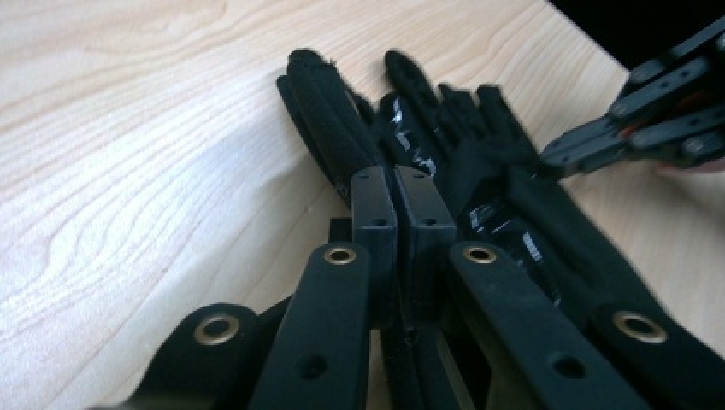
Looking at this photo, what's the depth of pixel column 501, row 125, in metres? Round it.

0.23

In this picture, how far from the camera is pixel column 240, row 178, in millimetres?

164

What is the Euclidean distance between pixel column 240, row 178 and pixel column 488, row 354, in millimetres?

134

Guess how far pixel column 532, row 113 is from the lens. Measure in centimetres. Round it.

27

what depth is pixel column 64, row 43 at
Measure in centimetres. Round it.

16

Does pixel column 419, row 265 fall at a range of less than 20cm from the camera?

yes

